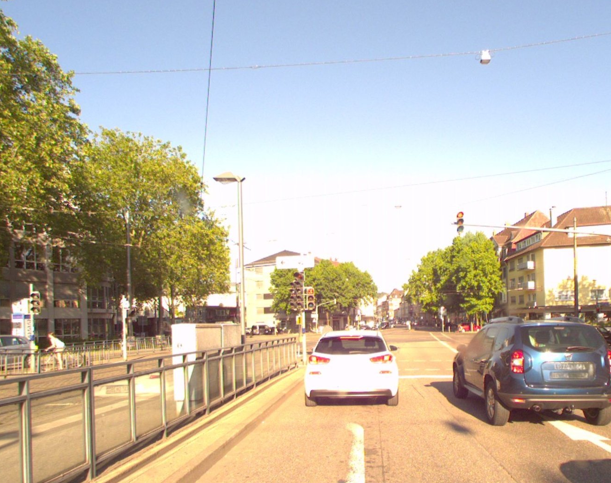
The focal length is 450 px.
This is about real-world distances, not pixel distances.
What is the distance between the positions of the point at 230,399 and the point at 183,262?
1562 inches

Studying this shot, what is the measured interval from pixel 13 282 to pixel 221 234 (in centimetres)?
2165

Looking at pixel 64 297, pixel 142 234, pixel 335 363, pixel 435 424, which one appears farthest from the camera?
pixel 64 297

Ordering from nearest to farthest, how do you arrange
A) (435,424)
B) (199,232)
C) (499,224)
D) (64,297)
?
(435,424) → (499,224) → (199,232) → (64,297)

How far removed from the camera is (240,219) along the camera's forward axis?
1001cm

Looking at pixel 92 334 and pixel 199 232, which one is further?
pixel 92 334

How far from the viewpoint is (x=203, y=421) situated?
6.21 m

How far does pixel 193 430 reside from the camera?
225 inches

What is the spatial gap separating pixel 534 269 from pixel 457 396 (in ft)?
191

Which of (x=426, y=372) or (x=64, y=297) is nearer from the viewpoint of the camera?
(x=426, y=372)

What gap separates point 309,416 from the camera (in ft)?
24.6

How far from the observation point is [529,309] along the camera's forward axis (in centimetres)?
6057

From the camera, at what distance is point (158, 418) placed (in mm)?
6334

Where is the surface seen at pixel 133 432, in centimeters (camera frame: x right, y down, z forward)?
(-181, 200, 476)

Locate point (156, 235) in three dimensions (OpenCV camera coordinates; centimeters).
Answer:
(-1394, -30, 4626)

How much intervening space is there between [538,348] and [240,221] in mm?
6463

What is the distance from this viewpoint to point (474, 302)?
62.9 metres

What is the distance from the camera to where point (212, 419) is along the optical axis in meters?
6.45

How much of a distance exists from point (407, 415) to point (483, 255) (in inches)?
2357

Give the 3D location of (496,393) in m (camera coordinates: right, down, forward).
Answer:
(2.85, 2.20, 6.15)

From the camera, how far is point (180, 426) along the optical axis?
5975 mm

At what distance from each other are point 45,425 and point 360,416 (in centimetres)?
451

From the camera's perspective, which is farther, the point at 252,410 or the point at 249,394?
the point at 249,394
